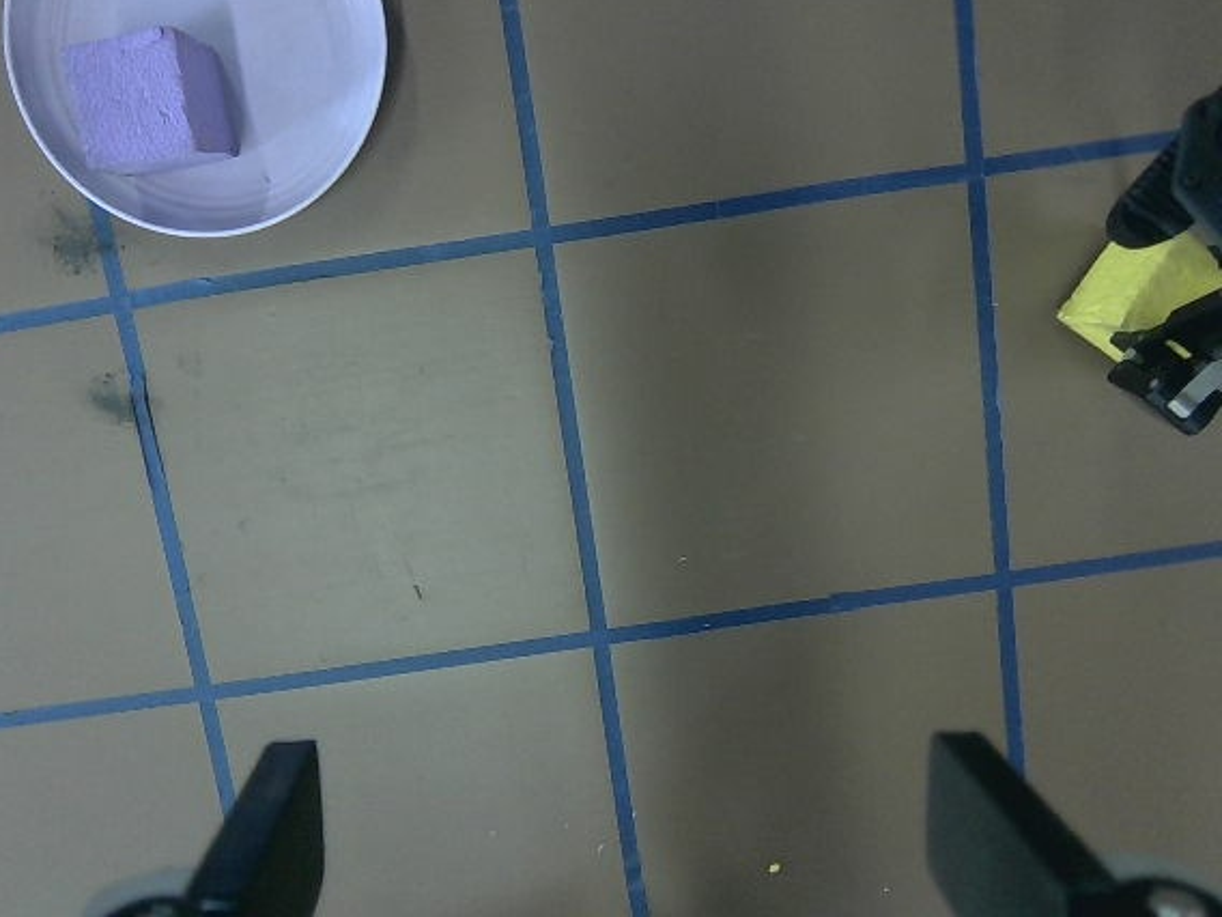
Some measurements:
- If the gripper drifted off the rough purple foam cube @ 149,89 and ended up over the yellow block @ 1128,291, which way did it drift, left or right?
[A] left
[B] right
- B
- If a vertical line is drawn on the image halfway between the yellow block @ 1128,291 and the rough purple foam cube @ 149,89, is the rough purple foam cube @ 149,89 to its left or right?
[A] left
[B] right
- A
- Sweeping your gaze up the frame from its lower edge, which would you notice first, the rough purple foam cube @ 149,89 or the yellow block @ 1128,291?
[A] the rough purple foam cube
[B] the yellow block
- B
